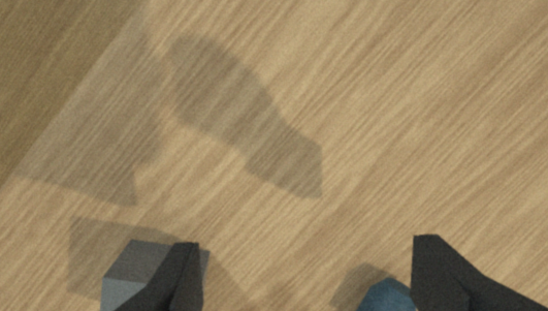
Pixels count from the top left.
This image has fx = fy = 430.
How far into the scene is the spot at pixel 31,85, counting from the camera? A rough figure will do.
1.06 meters
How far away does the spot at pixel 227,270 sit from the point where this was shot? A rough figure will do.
0.19 meters
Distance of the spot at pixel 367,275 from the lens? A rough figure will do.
0.19 meters
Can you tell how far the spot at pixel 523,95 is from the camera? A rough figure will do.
0.18 meters
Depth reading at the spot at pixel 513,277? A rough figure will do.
0.19 meters
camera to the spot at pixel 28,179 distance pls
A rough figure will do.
0.18 meters
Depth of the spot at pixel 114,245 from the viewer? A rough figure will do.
0.19 meters
